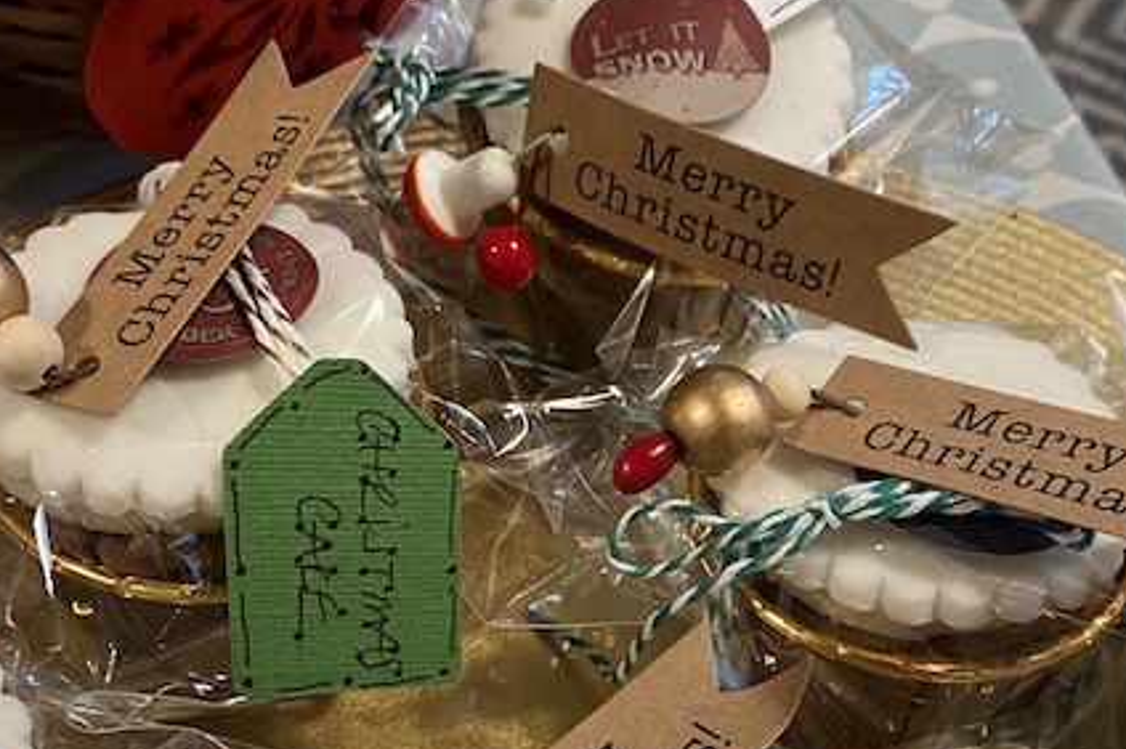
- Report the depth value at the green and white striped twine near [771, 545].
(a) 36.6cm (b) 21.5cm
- a
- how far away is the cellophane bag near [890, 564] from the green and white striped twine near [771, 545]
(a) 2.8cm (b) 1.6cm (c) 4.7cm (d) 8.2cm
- b
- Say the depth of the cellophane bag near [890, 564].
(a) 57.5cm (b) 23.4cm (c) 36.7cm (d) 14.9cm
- c
